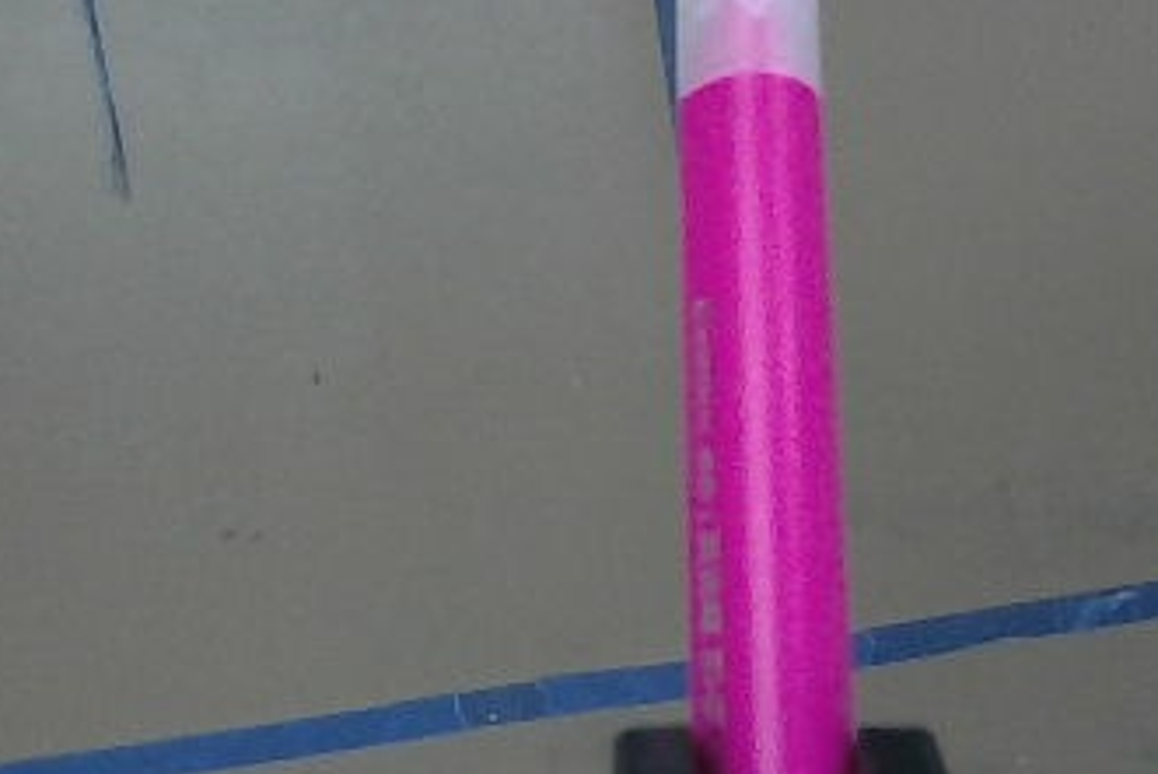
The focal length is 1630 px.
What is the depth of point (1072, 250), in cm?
44.1
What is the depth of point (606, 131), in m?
0.441
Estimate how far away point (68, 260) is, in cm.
43.8
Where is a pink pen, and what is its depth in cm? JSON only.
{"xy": [774, 733], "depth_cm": 14.8}
